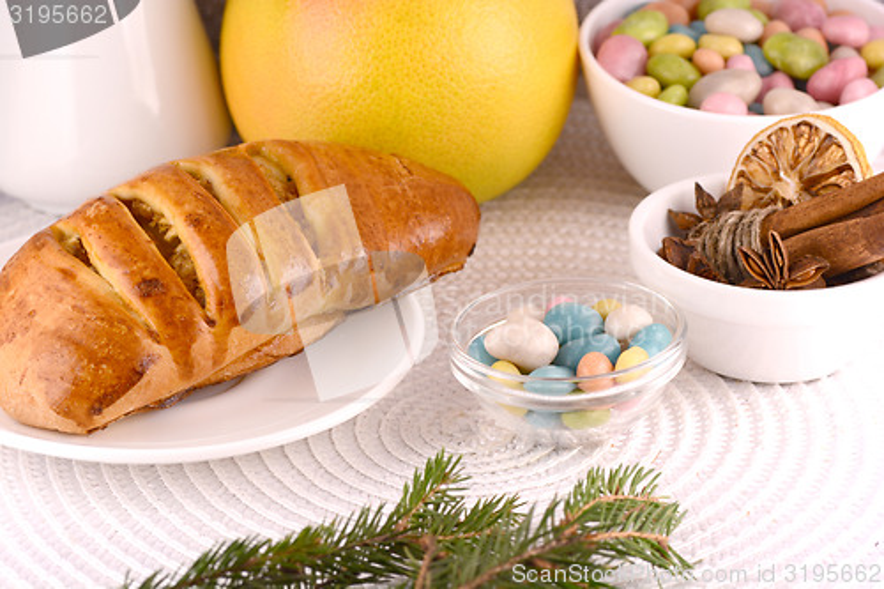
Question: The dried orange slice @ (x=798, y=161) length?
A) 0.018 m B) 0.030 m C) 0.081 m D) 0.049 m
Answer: D) 0.049 m

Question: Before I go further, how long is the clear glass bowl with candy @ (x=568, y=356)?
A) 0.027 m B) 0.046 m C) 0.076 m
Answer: C) 0.076 m

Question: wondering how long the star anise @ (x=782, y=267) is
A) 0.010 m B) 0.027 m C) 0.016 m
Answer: B) 0.027 m

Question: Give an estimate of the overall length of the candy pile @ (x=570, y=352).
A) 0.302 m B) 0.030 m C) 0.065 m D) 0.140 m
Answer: C) 0.065 m

